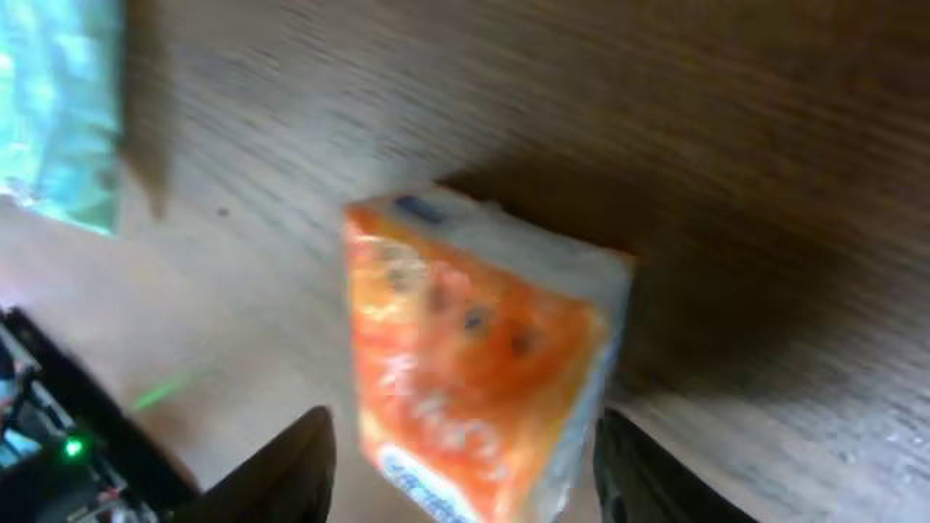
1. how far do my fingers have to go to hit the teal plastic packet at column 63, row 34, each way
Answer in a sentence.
To land the fingertips on the teal plastic packet at column 63, row 34, translate the gripper 112 millimetres to the left, 74 millimetres up and 74 millimetres forward.
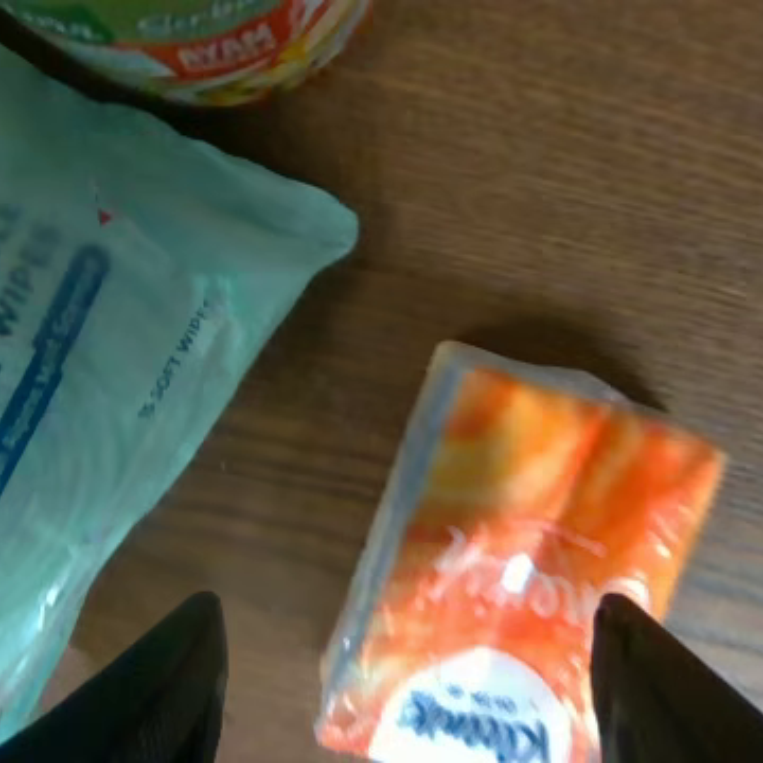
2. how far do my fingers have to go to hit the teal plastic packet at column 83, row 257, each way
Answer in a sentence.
To land the fingertips on the teal plastic packet at column 83, row 257, translate the gripper 45 millimetres to the left, 46 millimetres up and 24 millimetres forward.
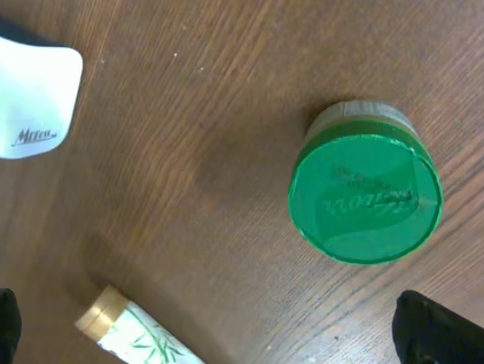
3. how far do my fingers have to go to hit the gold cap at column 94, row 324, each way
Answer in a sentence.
To land the fingertips on the gold cap at column 94, row 324, translate the gripper 95 millimetres to the left, 183 millimetres down and 170 millimetres forward.
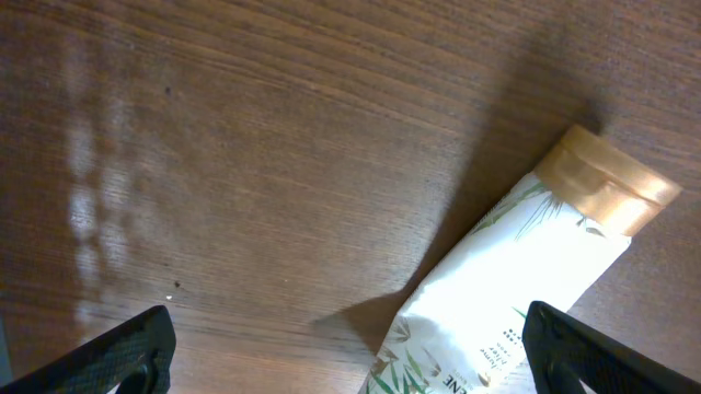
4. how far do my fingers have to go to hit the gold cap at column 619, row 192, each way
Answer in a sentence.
To land the fingertips on the gold cap at column 619, row 192, translate the gripper 103 millimetres to the right, 15 millimetres up and 51 millimetres forward.
